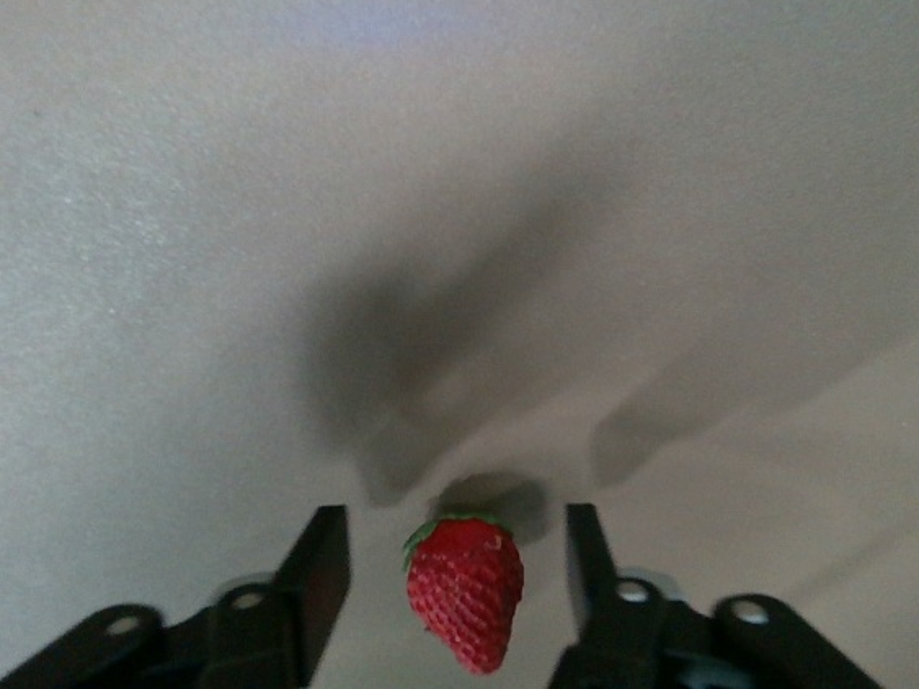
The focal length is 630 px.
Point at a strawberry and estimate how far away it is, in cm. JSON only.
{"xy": [464, 565], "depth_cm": 15.9}
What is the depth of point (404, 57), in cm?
12.5
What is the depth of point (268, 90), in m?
0.125
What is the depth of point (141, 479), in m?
0.163
